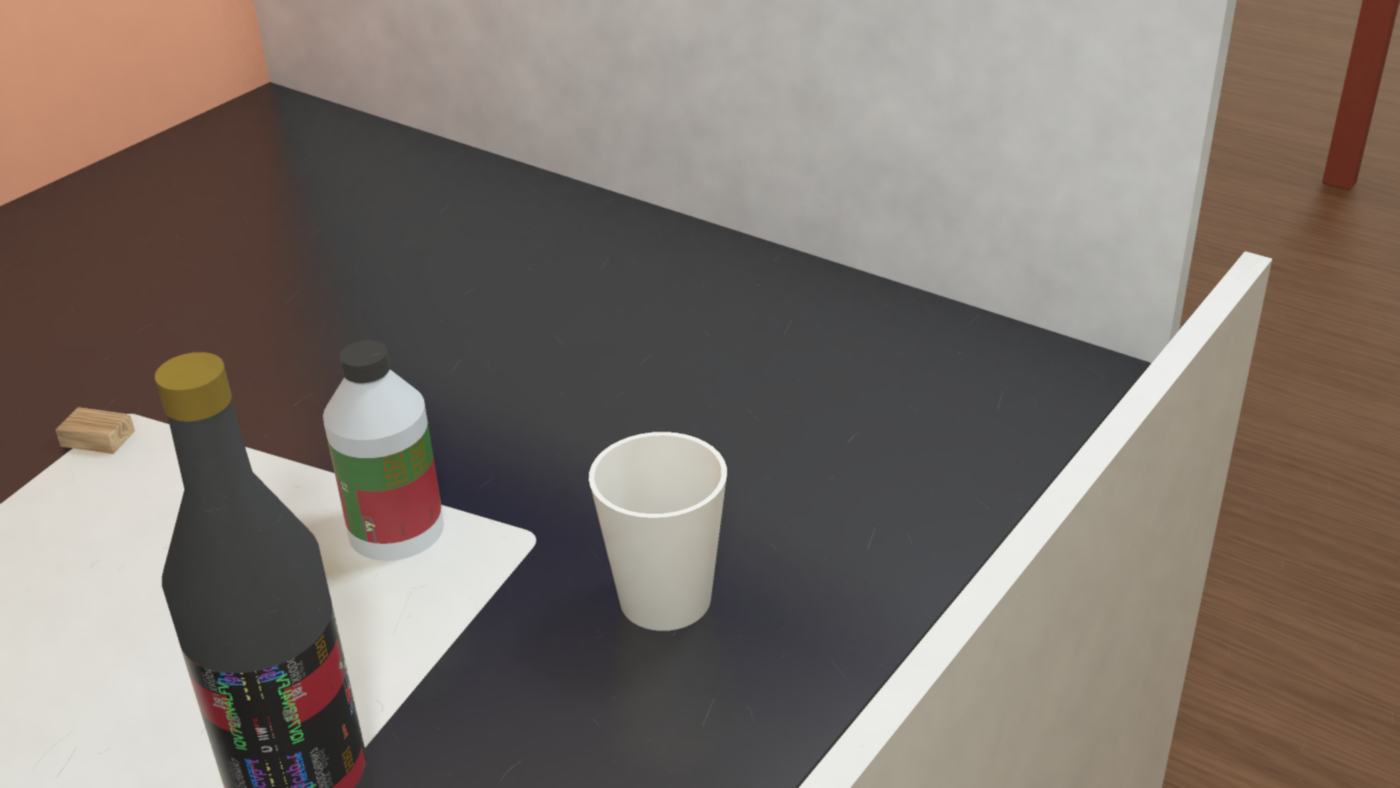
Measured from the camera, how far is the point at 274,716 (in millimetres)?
769

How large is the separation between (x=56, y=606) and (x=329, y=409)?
22.4cm

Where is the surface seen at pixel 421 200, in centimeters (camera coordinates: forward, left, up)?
(146.4, 26.3, 18.3)

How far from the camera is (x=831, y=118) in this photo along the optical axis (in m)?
1.273

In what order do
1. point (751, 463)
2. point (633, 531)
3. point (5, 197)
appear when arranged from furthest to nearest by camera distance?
point (5, 197), point (751, 463), point (633, 531)

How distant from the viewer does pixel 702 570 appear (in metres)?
0.957

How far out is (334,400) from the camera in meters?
0.996

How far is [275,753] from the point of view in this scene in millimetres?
783

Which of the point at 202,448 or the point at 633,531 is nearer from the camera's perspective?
the point at 202,448

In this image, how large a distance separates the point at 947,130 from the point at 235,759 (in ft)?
2.358

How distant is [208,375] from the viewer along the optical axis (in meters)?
0.690

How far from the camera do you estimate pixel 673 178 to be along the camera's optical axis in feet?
4.633

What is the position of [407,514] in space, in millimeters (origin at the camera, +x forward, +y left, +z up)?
(1024, 193, -80)

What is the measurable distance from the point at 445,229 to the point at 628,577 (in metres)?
0.563

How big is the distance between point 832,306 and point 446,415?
0.334m

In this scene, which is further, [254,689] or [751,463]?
[751,463]

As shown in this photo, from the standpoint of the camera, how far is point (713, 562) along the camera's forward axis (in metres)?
0.970
